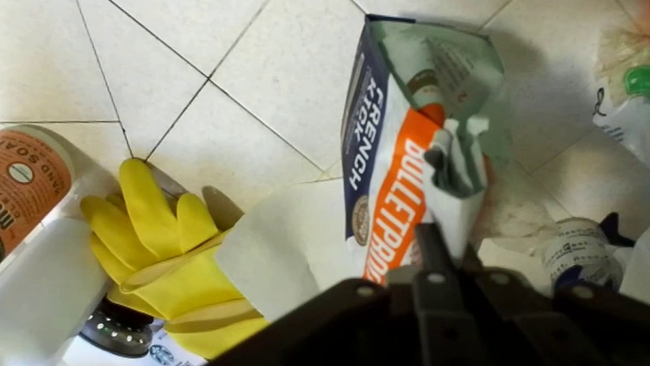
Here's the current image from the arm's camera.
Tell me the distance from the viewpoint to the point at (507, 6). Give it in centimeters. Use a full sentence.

From the viewpoint of this photo, the point at (507, 6) is 30.6 cm away.

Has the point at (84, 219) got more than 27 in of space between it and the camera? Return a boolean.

false

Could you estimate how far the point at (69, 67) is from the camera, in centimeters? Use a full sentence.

Relative to the camera, the point at (69, 67) sits at a depth of 36.8 cm.

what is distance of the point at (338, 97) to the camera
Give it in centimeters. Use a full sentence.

The estimated depth of the point at (338, 97) from the camera is 35.3 cm.

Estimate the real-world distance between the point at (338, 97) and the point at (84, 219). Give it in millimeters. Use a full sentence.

The segment joining the point at (338, 97) and the point at (84, 219) has a length of 247 mm.

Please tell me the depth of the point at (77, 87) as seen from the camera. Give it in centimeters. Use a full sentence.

The point at (77, 87) lies at roughly 37.6 cm from the camera.

